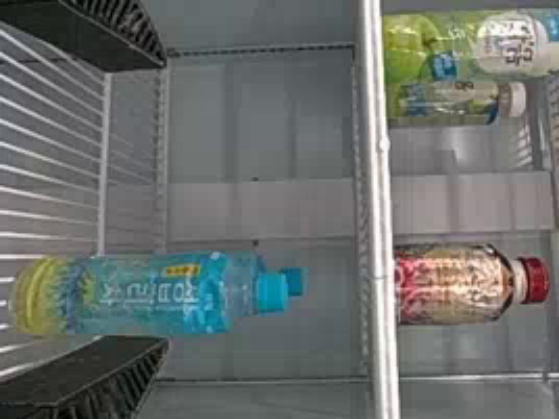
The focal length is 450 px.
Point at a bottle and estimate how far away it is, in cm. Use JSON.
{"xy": [174, 294], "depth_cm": 33.7}
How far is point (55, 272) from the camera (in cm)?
34.7
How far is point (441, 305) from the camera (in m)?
0.352
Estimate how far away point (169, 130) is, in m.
0.679
